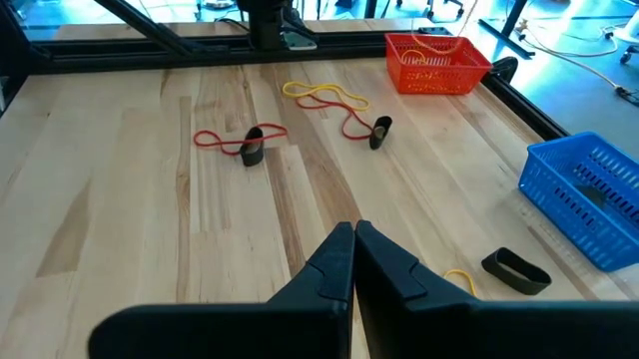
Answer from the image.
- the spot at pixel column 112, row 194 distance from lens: 34 cm
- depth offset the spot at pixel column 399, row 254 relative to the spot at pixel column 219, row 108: -38 cm
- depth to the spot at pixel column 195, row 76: 51 cm
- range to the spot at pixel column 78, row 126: 41 cm
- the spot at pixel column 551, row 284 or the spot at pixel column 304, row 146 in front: The spot at pixel column 551, row 284
